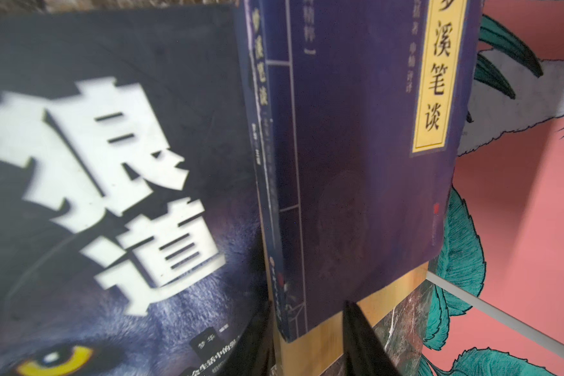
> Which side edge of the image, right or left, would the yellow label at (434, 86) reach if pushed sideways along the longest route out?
Left.
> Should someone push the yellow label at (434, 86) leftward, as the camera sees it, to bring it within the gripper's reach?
Yes.
